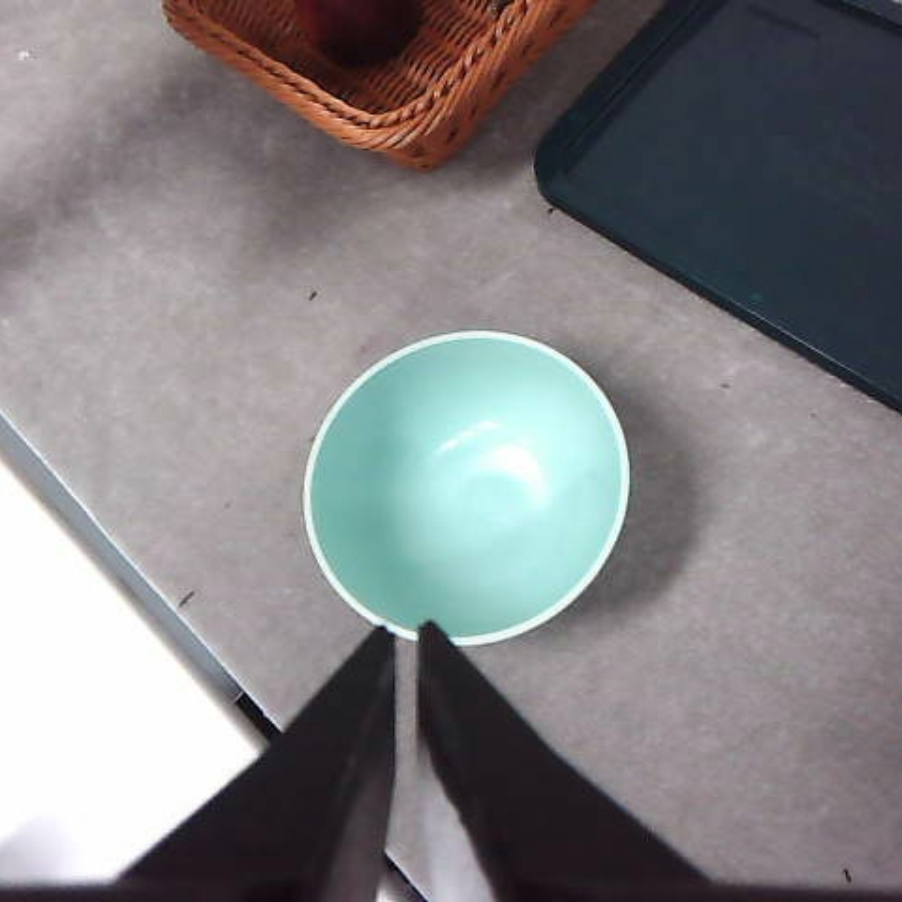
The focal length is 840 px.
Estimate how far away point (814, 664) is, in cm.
30.3
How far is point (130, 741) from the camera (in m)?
0.362
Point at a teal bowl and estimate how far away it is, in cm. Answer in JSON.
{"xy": [468, 474], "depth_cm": 36.2}
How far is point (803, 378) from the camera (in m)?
0.339
